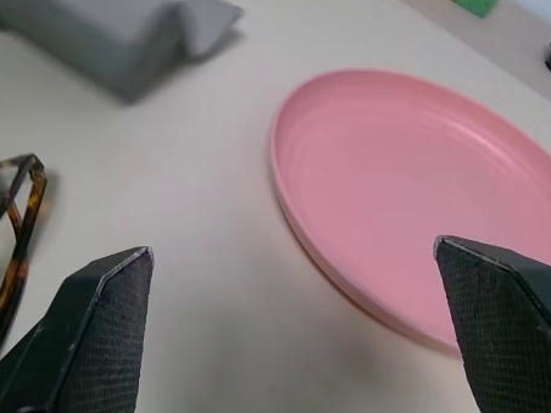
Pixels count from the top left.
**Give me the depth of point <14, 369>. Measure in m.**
The camera is 0.058 m from point <14, 369>.

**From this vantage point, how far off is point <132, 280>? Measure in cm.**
The depth is 8.7 cm.

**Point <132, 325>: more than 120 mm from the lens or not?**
Nope.

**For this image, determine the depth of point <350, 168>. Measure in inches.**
Point <350, 168> sits about 10.8 in away.

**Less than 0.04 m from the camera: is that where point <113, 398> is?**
Nope.

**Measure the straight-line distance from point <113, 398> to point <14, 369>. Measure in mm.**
Somewhere around 20 mm.

